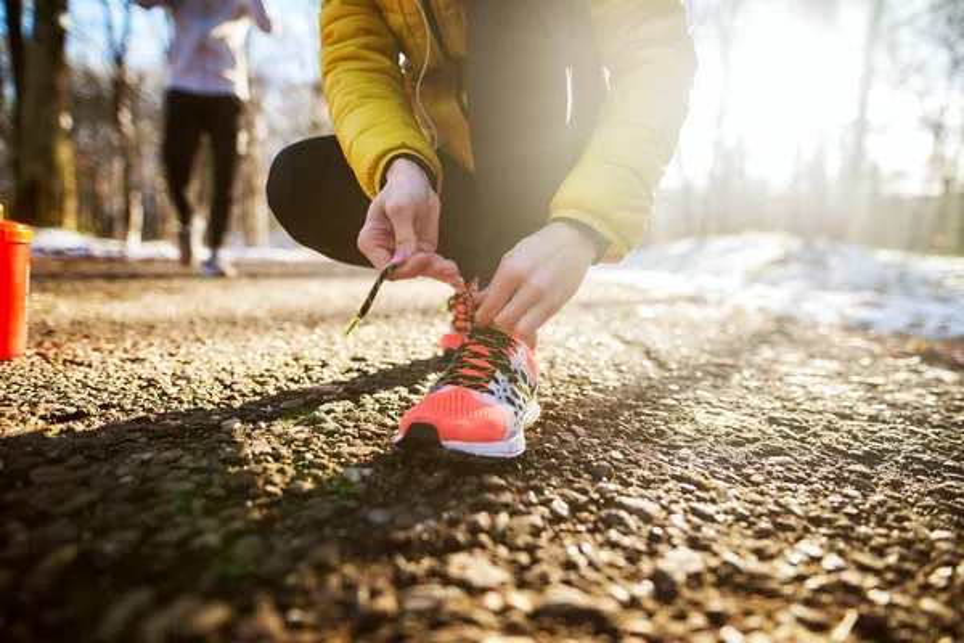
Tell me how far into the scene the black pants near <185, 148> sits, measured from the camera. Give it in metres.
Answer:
3.46 m
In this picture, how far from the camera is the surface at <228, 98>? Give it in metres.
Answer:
3.51 m
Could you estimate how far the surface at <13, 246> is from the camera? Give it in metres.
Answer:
1.54 m
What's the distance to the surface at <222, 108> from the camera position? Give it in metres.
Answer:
3.51 m
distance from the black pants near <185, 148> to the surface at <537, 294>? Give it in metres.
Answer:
3.04 m
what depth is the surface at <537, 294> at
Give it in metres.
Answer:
1.16 m
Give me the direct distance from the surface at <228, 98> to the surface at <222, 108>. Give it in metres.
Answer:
0.07 m
